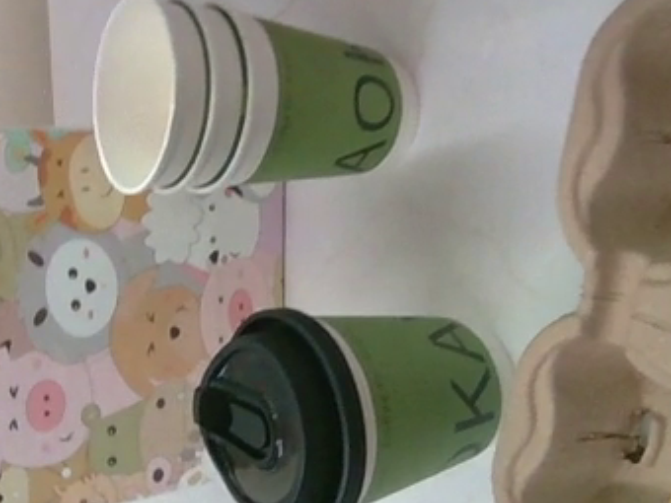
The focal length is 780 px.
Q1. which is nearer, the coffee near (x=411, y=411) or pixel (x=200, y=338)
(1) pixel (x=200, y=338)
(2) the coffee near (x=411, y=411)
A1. (2) the coffee near (x=411, y=411)

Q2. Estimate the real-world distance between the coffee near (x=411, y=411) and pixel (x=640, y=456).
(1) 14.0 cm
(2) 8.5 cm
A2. (2) 8.5 cm

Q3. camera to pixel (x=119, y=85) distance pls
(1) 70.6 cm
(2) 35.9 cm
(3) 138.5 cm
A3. (2) 35.9 cm

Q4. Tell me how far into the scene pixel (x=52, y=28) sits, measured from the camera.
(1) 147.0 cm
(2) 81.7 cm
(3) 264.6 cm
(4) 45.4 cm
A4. (2) 81.7 cm

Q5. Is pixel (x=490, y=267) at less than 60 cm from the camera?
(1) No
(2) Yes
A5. (2) Yes

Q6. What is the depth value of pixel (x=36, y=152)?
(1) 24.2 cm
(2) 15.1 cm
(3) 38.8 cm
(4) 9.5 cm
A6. (3) 38.8 cm

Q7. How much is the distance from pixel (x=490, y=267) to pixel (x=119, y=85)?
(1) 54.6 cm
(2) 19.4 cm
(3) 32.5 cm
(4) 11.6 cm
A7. (2) 19.4 cm

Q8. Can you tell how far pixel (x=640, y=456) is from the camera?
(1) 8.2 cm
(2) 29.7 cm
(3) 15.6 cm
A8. (2) 29.7 cm

